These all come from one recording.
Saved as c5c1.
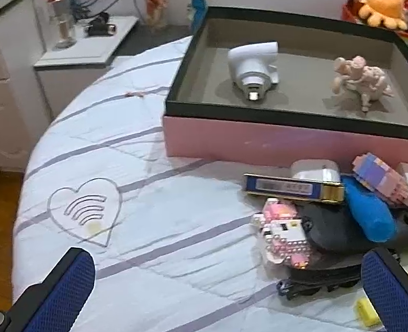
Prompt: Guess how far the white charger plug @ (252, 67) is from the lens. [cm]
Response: approximately 32.0 centimeters

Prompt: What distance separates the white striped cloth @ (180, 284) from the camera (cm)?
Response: approximately 20.7 centimeters

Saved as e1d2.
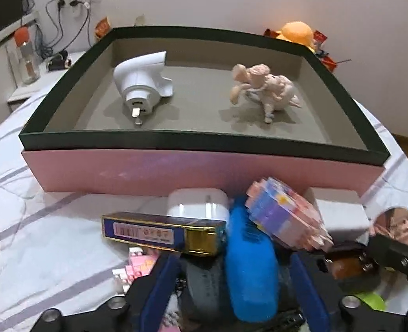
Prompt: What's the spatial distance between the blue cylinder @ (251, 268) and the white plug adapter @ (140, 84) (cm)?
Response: approximately 18.2 centimeters

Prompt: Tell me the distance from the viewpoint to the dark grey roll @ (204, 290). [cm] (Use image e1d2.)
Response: approximately 10.9 centimeters

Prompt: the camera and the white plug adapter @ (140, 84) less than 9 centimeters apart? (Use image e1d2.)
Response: no

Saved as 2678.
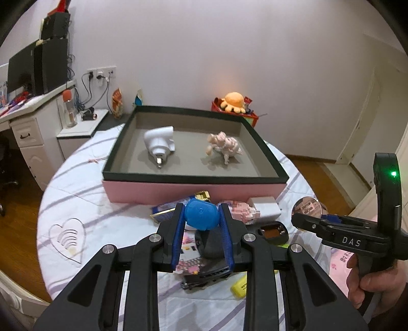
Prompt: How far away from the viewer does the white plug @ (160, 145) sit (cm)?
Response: approximately 26.1 centimeters

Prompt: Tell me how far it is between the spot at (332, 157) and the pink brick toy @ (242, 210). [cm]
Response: approximately 296.5 centimeters

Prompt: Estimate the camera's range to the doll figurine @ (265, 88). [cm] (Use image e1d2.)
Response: approximately 22.9 centimeters

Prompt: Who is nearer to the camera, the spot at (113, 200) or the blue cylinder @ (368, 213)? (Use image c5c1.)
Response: the blue cylinder @ (368, 213)

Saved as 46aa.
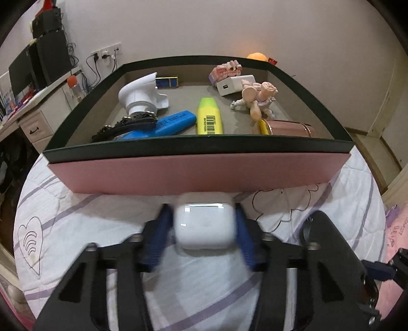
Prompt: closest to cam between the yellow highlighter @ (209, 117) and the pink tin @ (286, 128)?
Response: the pink tin

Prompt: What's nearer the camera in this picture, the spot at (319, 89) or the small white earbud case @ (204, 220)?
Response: the small white earbud case @ (204, 220)

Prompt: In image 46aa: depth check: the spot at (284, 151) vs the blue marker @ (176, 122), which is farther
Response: the blue marker @ (176, 122)

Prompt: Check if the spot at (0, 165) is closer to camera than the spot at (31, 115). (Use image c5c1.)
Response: no

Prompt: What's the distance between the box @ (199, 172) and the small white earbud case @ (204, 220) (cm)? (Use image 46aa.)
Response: approximately 3.1 centimeters

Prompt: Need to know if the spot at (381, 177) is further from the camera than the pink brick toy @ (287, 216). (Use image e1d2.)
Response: yes

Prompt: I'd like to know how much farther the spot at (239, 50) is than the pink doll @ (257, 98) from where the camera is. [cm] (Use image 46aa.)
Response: approximately 68.2 centimeters

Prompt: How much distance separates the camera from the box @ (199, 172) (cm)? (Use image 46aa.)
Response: approximately 10.3 centimeters

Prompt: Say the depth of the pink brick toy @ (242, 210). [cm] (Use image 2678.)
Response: approximately 19.9 centimeters

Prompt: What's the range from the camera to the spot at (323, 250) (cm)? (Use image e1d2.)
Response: approximately 13.3 centimeters

